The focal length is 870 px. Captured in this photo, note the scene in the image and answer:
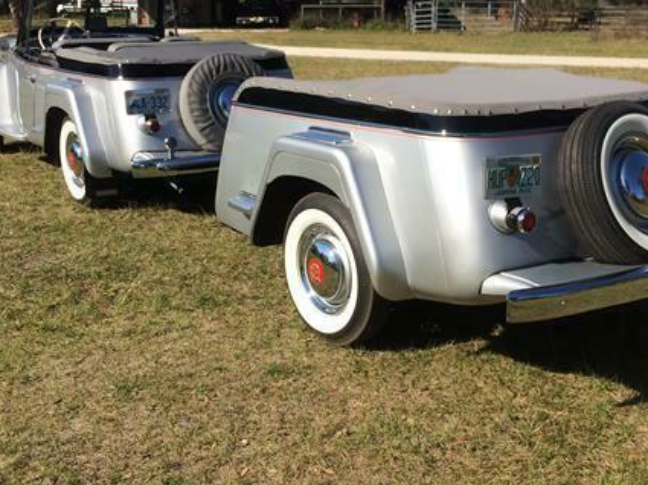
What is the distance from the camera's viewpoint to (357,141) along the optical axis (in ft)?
12.0

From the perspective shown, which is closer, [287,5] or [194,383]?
[194,383]

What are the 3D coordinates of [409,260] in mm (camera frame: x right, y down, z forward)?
(340, 70, 3463)

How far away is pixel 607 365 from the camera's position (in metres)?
3.92

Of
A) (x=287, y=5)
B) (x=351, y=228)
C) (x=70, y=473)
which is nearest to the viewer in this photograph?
(x=70, y=473)

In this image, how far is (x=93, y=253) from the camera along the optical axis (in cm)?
553

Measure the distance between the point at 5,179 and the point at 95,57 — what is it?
6.37ft

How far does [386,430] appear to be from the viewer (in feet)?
11.1

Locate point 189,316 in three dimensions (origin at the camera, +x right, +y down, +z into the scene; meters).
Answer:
(-0.70, 0.39, 4.55)

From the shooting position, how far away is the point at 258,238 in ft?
14.6

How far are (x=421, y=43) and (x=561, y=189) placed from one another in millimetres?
23990

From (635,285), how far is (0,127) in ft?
20.7

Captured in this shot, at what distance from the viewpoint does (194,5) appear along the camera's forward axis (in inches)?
1559

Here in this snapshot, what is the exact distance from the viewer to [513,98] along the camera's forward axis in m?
3.58

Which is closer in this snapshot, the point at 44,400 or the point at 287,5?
the point at 44,400

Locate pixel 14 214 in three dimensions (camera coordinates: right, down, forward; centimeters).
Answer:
(-229, -21, 647)

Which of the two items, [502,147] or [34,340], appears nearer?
[502,147]

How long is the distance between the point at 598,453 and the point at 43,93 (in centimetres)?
521

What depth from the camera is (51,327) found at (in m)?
4.43

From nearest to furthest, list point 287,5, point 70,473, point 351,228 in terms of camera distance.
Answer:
1. point 70,473
2. point 351,228
3. point 287,5

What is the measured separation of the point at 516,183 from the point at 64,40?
5.18m

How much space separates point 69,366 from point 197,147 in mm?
2332

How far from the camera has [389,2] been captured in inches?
1606
